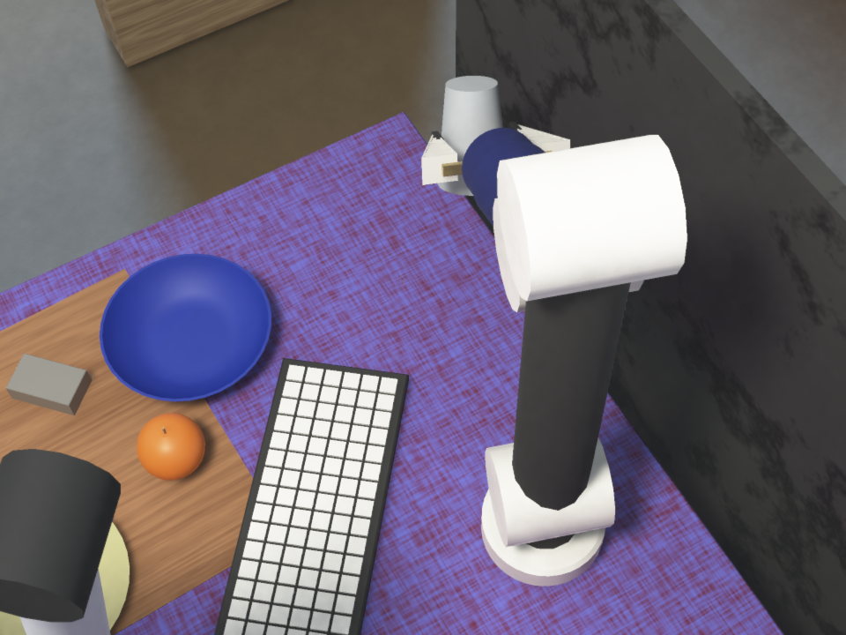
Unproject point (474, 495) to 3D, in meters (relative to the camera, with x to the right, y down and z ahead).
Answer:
(0.050, 0.172, 1.234)

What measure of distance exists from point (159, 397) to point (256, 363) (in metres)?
0.110

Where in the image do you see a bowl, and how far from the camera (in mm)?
(185, 327), 1332 mm

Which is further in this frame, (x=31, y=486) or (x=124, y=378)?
(x=124, y=378)

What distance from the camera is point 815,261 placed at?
38.56 inches

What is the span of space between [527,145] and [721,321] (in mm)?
257

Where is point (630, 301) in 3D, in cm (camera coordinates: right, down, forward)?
(21.6, -1.7, 133.3)

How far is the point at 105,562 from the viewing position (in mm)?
1194

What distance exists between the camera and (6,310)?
1.353 m

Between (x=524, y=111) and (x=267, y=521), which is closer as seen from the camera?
(x=267, y=521)

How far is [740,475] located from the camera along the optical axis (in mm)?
1279

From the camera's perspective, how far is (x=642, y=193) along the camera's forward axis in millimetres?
748

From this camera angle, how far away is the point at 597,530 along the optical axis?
1176 millimetres

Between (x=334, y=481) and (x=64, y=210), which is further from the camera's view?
(x=64, y=210)

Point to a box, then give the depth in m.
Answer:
[48, 384], 1.278 m

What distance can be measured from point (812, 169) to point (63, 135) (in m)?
1.909

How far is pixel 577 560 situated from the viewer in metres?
1.162

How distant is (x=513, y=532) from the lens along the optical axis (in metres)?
1.093

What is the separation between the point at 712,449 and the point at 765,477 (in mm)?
91
